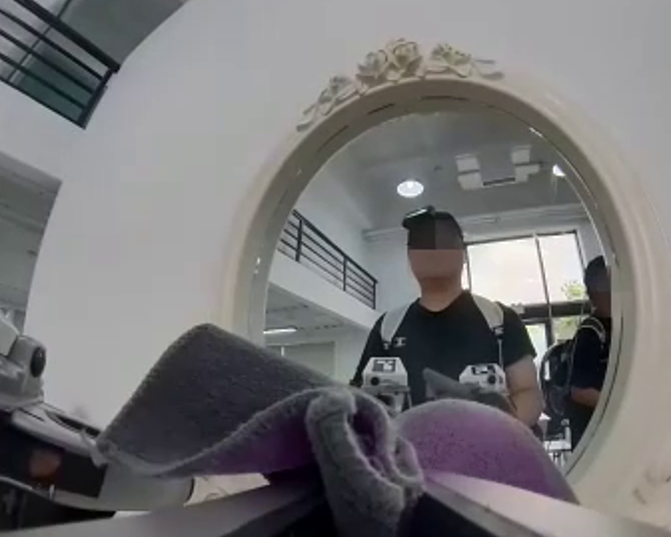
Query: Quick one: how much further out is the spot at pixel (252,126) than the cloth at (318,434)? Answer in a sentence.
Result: Relative to the cloth at (318,434), the spot at pixel (252,126) is further back by 46.2 cm.
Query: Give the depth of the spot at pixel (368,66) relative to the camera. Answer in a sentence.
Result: From the viewpoint of this photo, the spot at pixel (368,66) is 41.8 cm away.
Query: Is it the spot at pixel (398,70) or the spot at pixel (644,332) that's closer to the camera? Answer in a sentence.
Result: Of the spot at pixel (398,70) and the spot at pixel (644,332), the one in front from the camera's view is the spot at pixel (644,332).
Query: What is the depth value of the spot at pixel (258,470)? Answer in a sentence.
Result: From the lens, the spot at pixel (258,470) is about 8.1 cm away.
